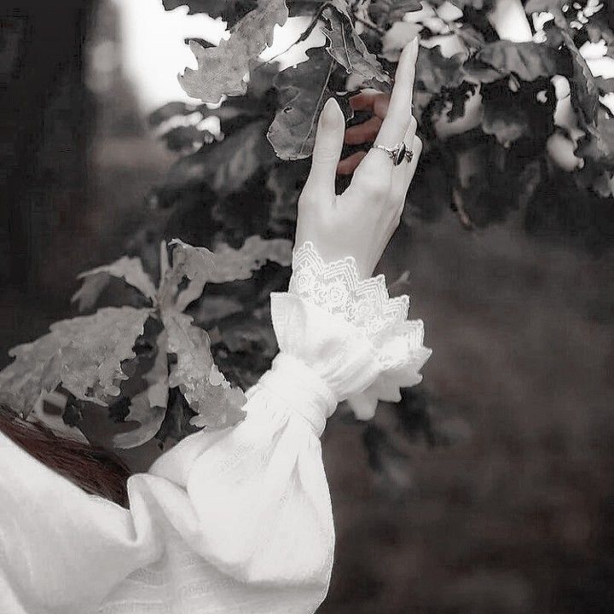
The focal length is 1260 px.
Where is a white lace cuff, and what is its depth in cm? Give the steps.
Pixel: (367, 321)
Edges: (308, 241), (410, 385)
Size in the image = √((410 - 308)² + (385 - 241)²) = 176 px
Actual size ≈ 11.2 cm
Distance = focal length · actual size / size in the image = 1260 · 11.2 / 176 = 80.2 cm
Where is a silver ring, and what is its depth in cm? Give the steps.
Pixel: (396, 153)
Edges: (373, 147), (413, 157)
Size in the image = √((413 - 373)² + (157 - 147)²) = 41 px
Actual size ≈ 2.7 cm
Distance = focal length · actual size / size in the image = 1260 · 2.7 / 41 = 83.0 cm
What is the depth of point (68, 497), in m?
0.71
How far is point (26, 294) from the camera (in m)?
1.09
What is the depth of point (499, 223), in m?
1.05
